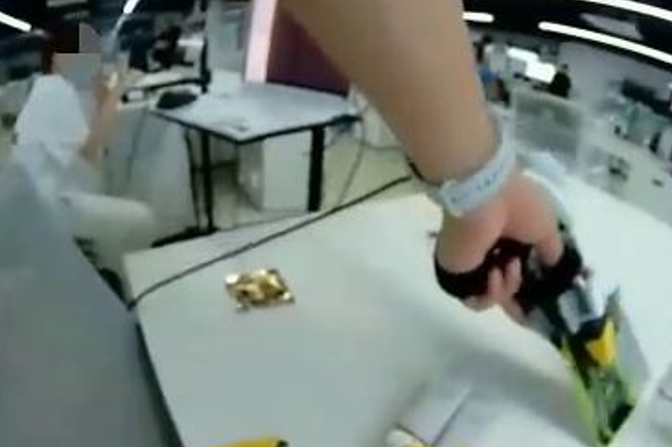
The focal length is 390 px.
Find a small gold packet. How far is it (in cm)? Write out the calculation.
Position in the image: (260, 287)
Edge pixels: (229, 292), (286, 284)
Size in pixels = √((286 - 229)² + (292 - 284)²) = 58 px
Physical size ≈ 6.2 cm
Distance = focal length · physical size / size in pixels = 390 · 6.2 / 58 = 41.7 cm
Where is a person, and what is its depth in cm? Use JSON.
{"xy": [65, 120], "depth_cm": 97.2}
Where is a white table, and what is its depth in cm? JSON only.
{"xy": [330, 341], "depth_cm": 35.5}
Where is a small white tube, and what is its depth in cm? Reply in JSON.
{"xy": [429, 424], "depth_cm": 24.8}
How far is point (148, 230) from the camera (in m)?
1.254
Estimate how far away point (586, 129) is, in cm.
154.1
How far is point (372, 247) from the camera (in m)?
0.514
